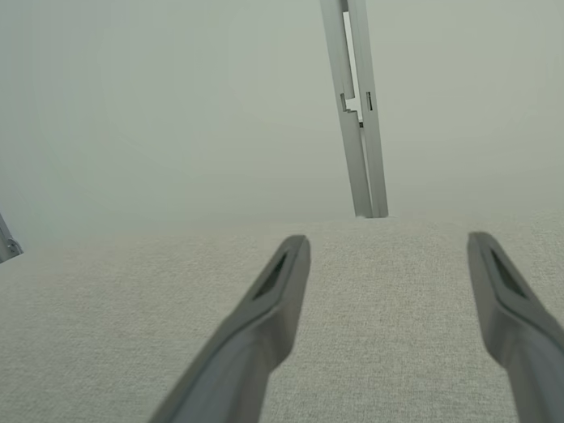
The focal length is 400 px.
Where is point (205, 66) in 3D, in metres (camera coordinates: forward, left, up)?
(0.869, 0.151, 0.297)

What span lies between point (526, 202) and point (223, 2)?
711mm

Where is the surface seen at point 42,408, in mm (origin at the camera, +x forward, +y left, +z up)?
(345, 181, -151)

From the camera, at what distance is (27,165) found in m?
1.17

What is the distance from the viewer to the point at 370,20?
2.323 feet

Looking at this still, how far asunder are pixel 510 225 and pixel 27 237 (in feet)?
4.24

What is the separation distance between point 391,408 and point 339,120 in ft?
2.11

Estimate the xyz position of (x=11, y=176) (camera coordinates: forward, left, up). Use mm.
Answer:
(1201, 691, 92)

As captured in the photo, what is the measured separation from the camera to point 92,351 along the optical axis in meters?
0.39

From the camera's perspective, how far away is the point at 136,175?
1051 millimetres

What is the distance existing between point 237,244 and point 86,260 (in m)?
0.22

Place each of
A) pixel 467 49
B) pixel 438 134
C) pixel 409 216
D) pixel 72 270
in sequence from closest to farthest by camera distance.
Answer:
1. pixel 72 270
2. pixel 467 49
3. pixel 438 134
4. pixel 409 216

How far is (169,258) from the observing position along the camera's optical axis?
54.5cm

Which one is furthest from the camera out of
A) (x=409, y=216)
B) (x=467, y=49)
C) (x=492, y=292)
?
(x=409, y=216)

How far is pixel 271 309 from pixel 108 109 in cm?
102.2

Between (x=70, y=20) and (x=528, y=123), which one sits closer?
(x=528, y=123)

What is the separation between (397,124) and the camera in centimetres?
76.1

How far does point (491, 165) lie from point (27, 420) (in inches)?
29.57

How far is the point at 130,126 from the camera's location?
1.00 m

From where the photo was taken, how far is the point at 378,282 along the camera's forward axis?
37.4cm

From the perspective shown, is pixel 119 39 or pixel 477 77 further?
pixel 119 39

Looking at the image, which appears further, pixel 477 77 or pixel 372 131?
pixel 372 131

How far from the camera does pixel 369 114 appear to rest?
2.547ft
